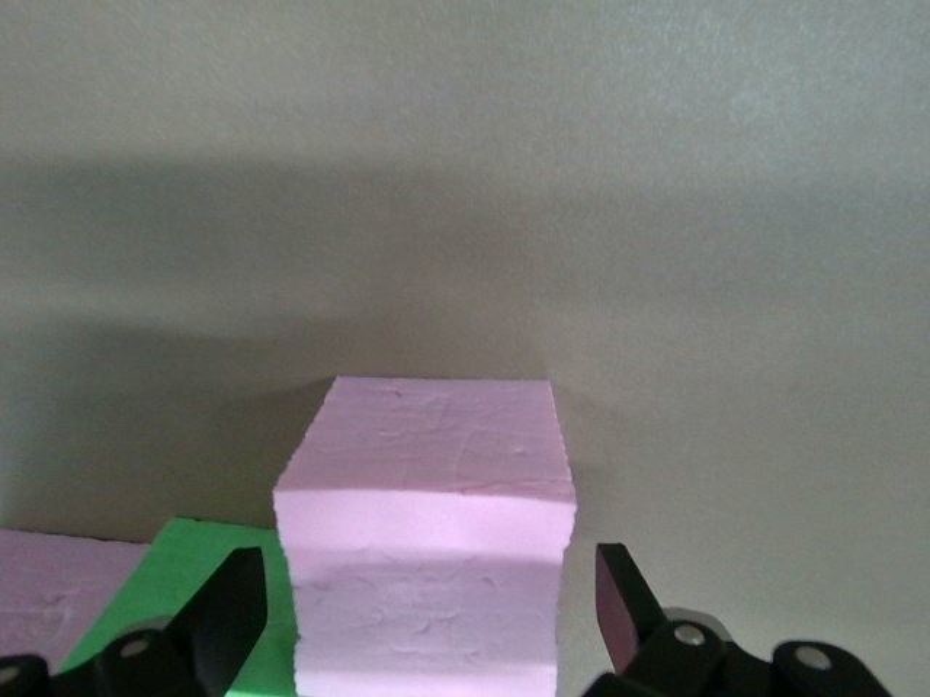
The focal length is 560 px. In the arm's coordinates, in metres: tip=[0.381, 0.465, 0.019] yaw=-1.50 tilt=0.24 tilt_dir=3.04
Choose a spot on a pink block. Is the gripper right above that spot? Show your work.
Pink block: pixel (425, 494)
Where the gripper would land: (431, 555)
Gap right in the picture ≈ 0.003 m
Gap up in the picture ≈ 0.047 m
Picture right, in the arm's axes = (cos(yaw), sin(yaw)) = (cos(-1.50), sin(-1.50)) = (0.071, -0.997)
Picture up, in the arm's axes = (-sin(yaw), cos(yaw)) = (0.997, 0.071)
Move = gap right × picture right + gap up × picture up = 0.003 × (0.071, -0.997) + 0.047 × (0.997, 0.071) = (0.047, 0.000) m
New position = tip + move = (0.381, 0.465) + (0.047, 0.000) = (0.428, 0.465) m
Distance to move = √(0.047² + 0.000²) = 0.047 m
Lined up (within 0.02 m)? 0.047 ≥ 0.02, so no
